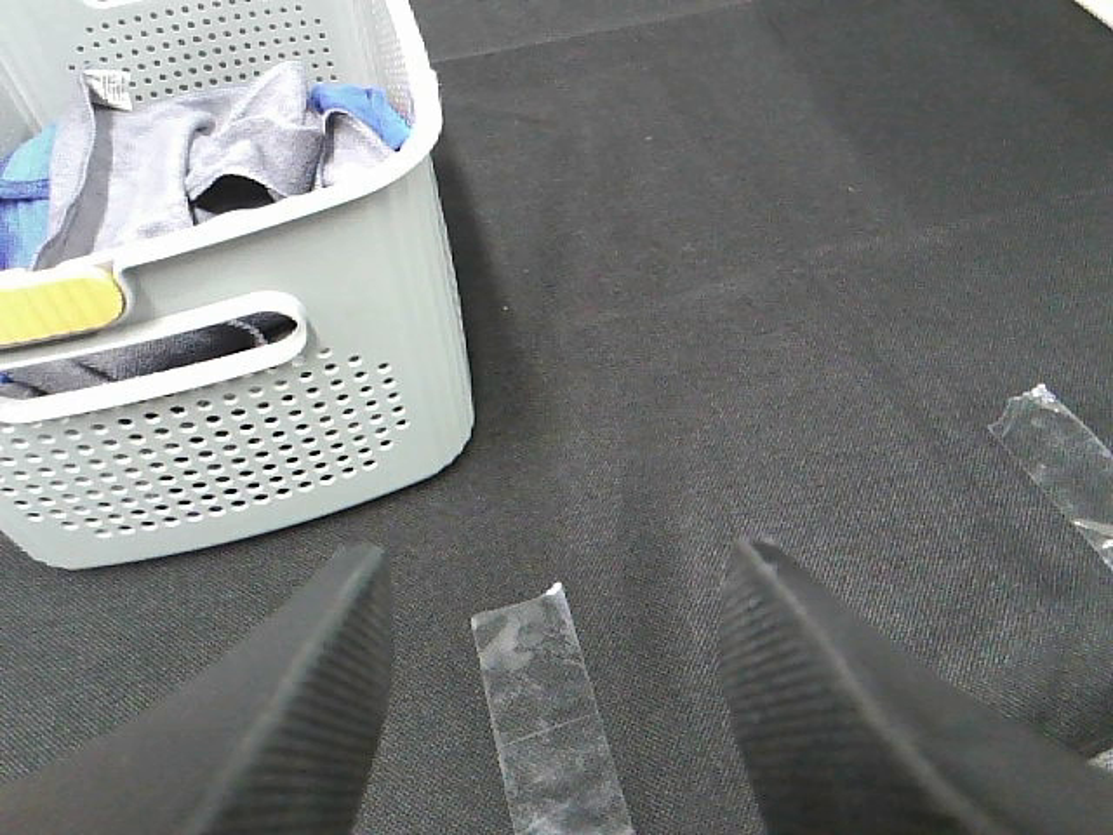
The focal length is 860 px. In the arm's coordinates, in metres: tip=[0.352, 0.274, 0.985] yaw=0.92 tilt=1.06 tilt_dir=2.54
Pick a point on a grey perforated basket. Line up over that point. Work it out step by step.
Grey perforated basket: pixel (279, 420)
Where the gripper would land: below the image
Error right in the image: about -0.127 m
Error up in the image: about 0.167 m
Image right, in the arm's axes = (cos(yaw), sin(yaw)) = (cos(0.92), sin(0.92)) = (0.606, 0.796)
Image up, in the arm's axes = (-sin(yaw), cos(yaw)) = (-0.796, 0.606)
Move = error right * image right + error up * image up = -0.127 * (0.606, 0.796) + 0.167 * (-0.796, 0.606) = (-0.210, 0.000) m
Target = tip + move = (0.352, 0.274) + (-0.210, 0.000) = (0.142, 0.274) m
Length of the move = sqrt((-0.210)^2 + 0.000^2) = 0.210 m
Lined up already (within 0.02 m)? 0.210 >= 0.02, so no
